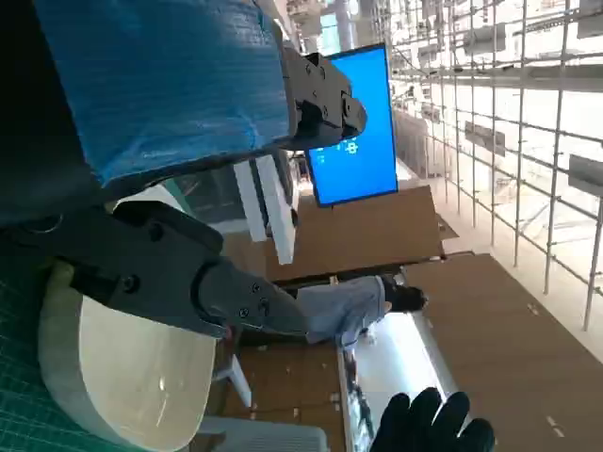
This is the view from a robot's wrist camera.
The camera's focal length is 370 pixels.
In this photo, of point column 366, row 263 and point column 78, row 336, the more distant one is point column 366, row 263.
The distance between the camera and point column 265, row 235 comes out to 1.38 metres.
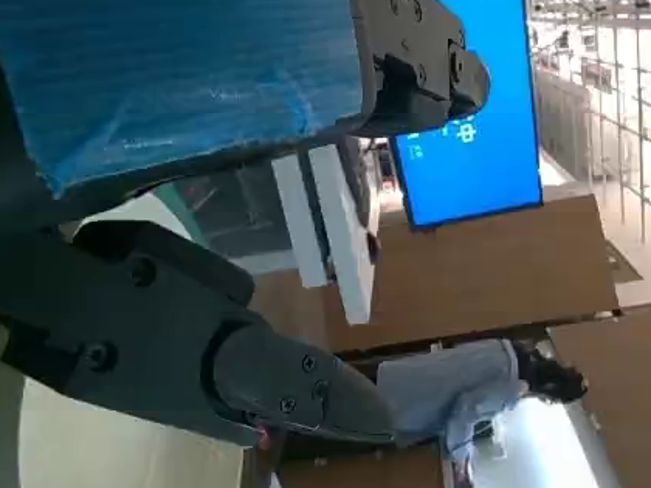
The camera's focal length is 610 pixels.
In this photo, of point column 647, row 402 and point column 19, row 388, the more distant one is point column 647, row 402.
The distance between the camera and point column 541, row 264 comes out to 3.66 metres.
